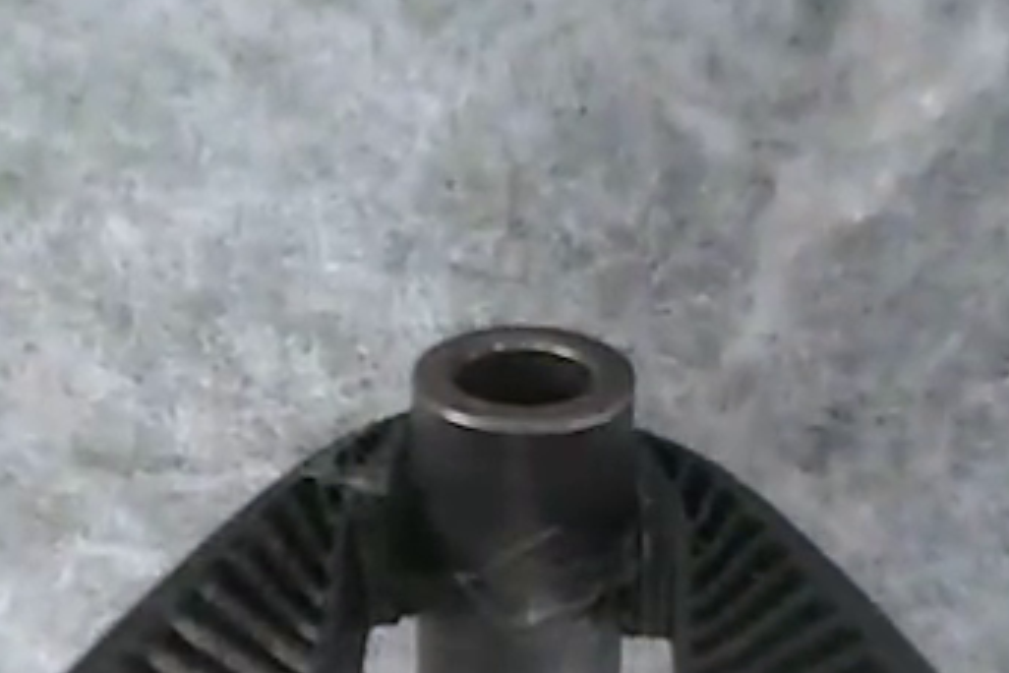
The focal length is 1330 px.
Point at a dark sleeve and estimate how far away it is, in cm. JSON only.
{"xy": [520, 529], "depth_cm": 10.9}
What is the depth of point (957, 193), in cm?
13.2
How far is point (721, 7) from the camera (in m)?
0.130
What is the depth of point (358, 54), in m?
0.131
